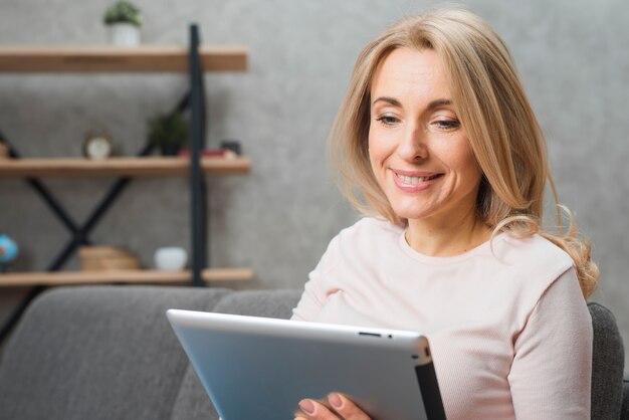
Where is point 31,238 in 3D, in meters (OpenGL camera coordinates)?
(-1.29, -0.13, -3.73)

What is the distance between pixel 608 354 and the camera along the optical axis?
1141 mm

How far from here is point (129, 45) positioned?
3463 millimetres

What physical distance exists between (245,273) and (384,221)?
214cm

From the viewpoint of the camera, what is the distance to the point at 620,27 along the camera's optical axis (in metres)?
3.80

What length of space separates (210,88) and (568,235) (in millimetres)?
2787

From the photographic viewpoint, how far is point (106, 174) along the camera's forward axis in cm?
367

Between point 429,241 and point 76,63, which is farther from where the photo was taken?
point 76,63

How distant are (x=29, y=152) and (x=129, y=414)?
7.82 ft

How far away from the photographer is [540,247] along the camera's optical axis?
1100 mm

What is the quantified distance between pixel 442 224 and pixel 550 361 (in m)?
0.28

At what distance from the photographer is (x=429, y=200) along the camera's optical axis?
45.8 inches

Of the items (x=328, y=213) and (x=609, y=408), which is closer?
(x=609, y=408)

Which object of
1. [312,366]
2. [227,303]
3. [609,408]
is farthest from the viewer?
[227,303]

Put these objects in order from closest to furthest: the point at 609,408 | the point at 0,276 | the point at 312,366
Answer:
1. the point at 312,366
2. the point at 609,408
3. the point at 0,276

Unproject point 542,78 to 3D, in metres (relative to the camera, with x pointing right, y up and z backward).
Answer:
(1.05, 0.60, -3.77)

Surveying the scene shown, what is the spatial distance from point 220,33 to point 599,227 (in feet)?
6.44

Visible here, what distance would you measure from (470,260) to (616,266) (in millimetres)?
2868

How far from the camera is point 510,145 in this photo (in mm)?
1152

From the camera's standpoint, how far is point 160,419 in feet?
5.36

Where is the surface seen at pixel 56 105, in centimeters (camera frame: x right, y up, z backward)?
(-119, 48, -376)

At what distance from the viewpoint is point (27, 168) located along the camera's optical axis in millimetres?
3467

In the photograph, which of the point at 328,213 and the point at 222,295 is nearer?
the point at 222,295
